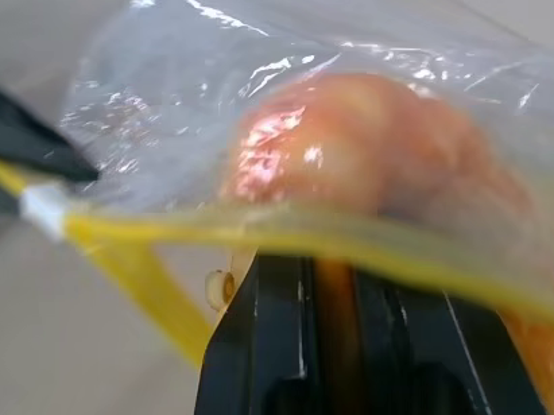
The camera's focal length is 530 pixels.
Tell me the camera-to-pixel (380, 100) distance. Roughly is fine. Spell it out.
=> ninety-four millimetres
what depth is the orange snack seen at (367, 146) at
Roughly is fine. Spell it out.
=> eighty-seven millimetres
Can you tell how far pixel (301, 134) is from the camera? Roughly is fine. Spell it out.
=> eighty-eight millimetres
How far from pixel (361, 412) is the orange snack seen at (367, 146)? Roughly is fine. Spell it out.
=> forty-two millimetres
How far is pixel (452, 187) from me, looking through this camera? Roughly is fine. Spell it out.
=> ninety-five millimetres
